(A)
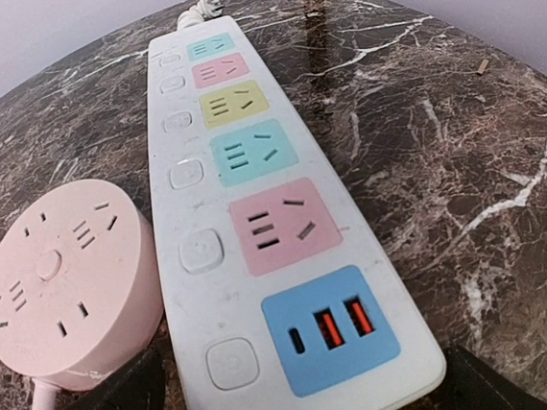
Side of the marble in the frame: right.
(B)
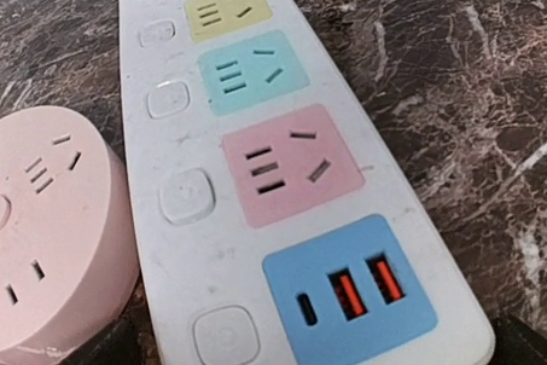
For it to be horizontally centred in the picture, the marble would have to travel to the left.
